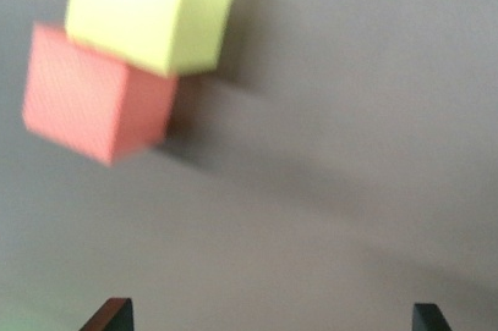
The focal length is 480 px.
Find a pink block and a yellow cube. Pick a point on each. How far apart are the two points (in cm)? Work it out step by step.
Pink block: pixel (97, 105), depth ≈ 25.7 cm
Yellow cube: pixel (148, 1), depth ≈ 23.5 cm
Difference across the image ≈ 6.1 cm
Depth difference = 25.7 − 23.5 = 2.2 cm
Total distance = √(difference across the image² + depth difference²) = √(6.1² + 2.2²) = 6.5 cm
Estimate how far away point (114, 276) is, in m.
0.363
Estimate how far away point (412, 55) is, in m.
0.269
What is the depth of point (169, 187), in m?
0.331
